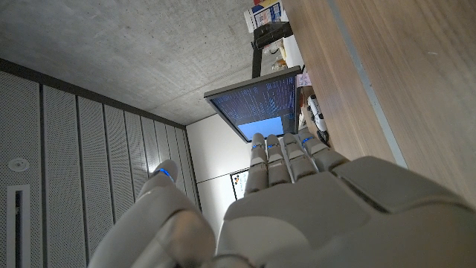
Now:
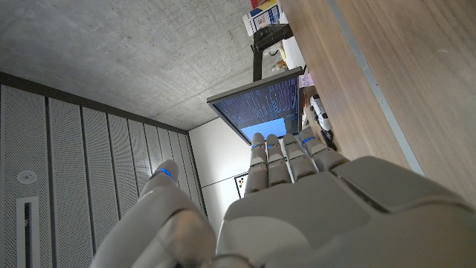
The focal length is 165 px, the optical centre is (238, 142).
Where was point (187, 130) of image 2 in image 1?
[184, 125]
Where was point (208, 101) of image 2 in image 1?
[206, 96]
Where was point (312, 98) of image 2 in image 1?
[310, 98]
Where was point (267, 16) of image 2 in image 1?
[268, 13]
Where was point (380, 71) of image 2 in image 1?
[374, 72]
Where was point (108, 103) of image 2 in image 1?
[104, 93]
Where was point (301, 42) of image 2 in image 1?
[300, 41]
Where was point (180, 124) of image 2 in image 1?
[177, 119]
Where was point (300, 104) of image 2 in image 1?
[298, 104]
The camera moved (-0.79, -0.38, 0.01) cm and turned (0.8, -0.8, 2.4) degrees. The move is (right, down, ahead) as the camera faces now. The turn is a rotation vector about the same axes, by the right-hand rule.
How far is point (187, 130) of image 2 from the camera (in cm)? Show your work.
In image 1: (184, 125)
Lens distortion: small
Corrected for the turn = (184, 125) rotated by (-0.8, 0.8, -2.4) degrees = (186, 130)
Parallax in x = 186 - 187 = -1 px, too small to triangulate
Depth by eye ≈ 253.0 cm
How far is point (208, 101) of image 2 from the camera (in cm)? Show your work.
In image 1: (206, 96)
Lens distortion: small
Corrected for the turn = (206, 96) rotated by (-0.8, 0.8, -2.4) degrees = (207, 100)
Parallax in x = 207 - 208 = -1 px, too small to triangulate
Depth by eye ≈ 64.4 cm
